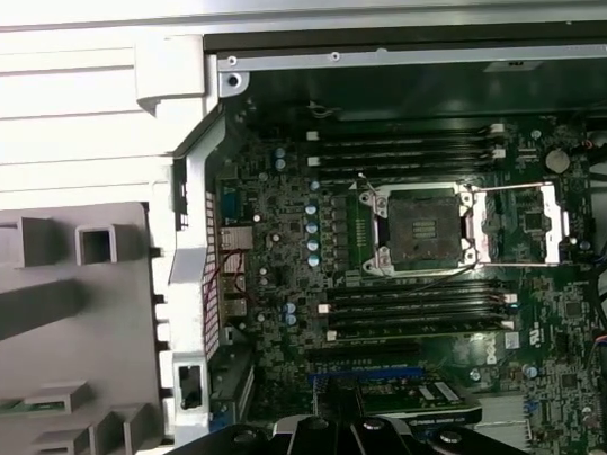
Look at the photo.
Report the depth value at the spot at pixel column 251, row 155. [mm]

The distance from the camera to the spot at pixel column 251, row 155 comes out to 364mm.

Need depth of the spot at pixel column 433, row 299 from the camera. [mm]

The z-distance from the camera to the spot at pixel column 433, row 299 is 361mm.

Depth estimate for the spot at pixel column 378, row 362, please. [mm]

The distance between the lens and the spot at pixel column 378, row 362 is 361mm.

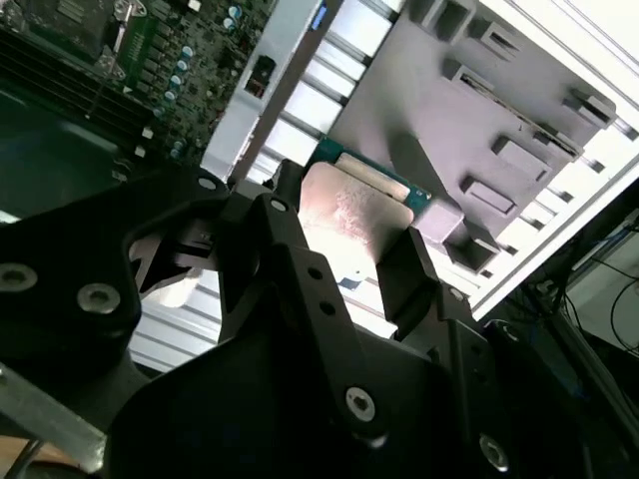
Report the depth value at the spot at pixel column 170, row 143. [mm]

The distance from the camera to the spot at pixel column 170, row 143 comes out to 367mm.

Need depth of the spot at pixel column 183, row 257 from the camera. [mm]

The z-distance from the camera to the spot at pixel column 183, row 257 is 105mm.

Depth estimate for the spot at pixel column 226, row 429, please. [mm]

The distance between the lens and the spot at pixel column 226, row 429 is 59mm.

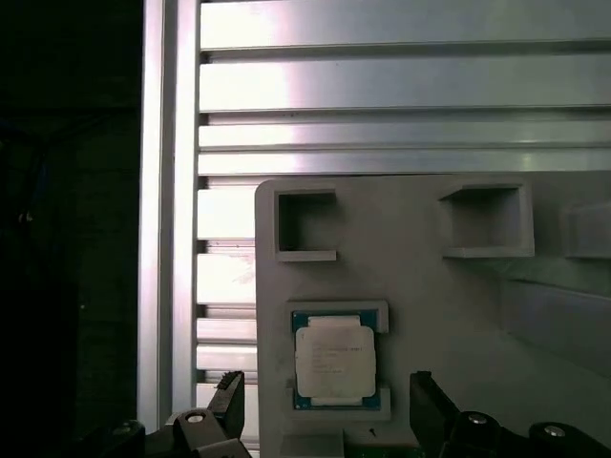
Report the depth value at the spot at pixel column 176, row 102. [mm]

The distance from the camera to the spot at pixel column 176, row 102 comes out to 239mm.

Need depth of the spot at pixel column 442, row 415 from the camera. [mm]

The z-distance from the camera to the spot at pixel column 442, row 415 is 106mm.

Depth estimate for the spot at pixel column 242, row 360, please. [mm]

The distance between the lens and the spot at pixel column 242, row 360 is 230mm.

